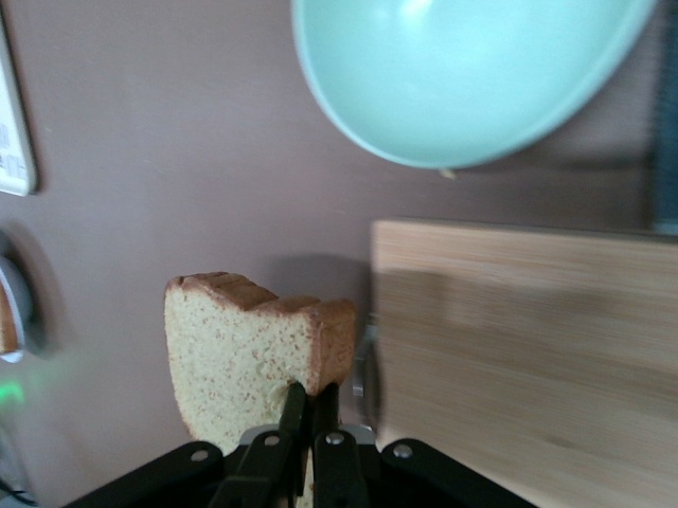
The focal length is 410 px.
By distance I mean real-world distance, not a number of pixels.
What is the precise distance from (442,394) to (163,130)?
0.976ft

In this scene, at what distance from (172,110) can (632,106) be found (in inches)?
12.18

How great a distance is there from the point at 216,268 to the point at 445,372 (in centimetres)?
20.8

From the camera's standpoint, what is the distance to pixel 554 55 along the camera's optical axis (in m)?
0.16

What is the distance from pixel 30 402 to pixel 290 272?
0.75m

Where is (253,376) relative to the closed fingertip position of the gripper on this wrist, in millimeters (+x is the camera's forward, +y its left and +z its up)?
(7, 26, 9)

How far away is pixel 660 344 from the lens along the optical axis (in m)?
0.17

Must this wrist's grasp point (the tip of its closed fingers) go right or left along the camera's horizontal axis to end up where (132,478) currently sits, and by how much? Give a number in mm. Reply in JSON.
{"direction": "left", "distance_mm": 40}

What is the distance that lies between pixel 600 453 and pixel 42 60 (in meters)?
0.57

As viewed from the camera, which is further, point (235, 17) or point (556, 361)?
point (235, 17)

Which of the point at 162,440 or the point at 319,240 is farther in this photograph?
the point at 162,440

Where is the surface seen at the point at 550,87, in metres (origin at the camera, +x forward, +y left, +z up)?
(0.152, -0.078, 0.063)

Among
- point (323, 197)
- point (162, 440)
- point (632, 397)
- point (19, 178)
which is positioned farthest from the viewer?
point (19, 178)

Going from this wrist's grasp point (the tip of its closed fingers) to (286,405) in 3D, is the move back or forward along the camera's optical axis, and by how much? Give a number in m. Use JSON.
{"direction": "back", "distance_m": 0.023}

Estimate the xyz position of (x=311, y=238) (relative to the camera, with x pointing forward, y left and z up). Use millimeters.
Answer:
(282, 20, 12)

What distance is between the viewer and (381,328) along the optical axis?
0.25 meters

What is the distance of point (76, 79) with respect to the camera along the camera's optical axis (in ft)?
1.30

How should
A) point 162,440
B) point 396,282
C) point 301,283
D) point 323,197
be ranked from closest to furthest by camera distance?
point 396,282
point 323,197
point 301,283
point 162,440

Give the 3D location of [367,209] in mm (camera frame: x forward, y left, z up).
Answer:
(253, -16, 29)

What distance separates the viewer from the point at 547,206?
19.7 cm

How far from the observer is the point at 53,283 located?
21.73 inches

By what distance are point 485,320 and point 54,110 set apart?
480mm

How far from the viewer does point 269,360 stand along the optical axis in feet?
0.53

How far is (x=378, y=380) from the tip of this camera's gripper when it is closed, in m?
0.11

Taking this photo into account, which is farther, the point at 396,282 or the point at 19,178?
the point at 19,178

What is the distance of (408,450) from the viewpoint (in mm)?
107

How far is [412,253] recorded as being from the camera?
0.23 m
